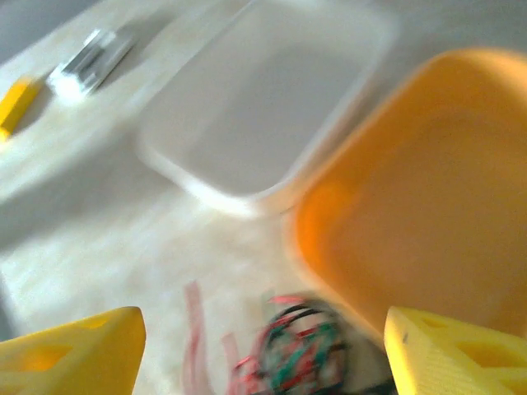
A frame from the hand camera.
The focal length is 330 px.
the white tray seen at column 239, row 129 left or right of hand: Left
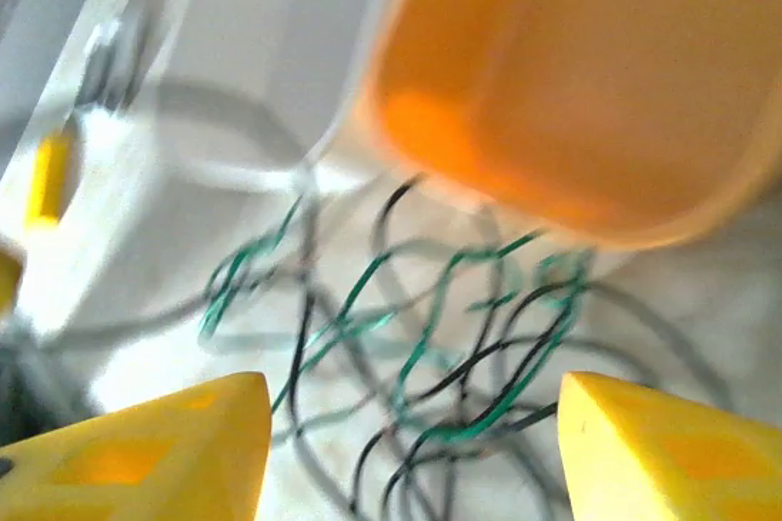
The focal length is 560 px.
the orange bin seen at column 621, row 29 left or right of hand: Right
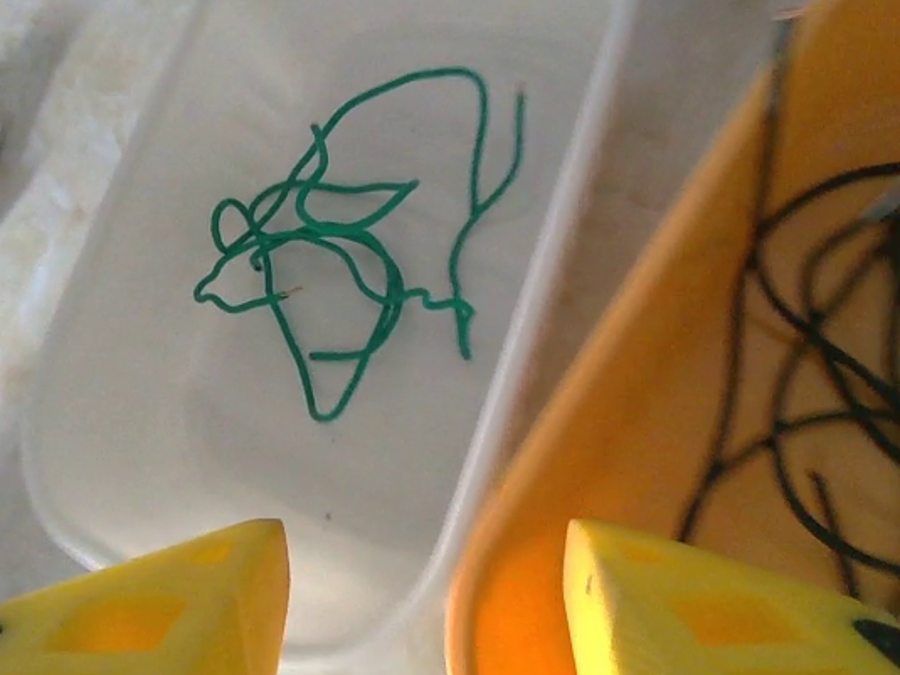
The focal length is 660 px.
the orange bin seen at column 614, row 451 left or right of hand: Right
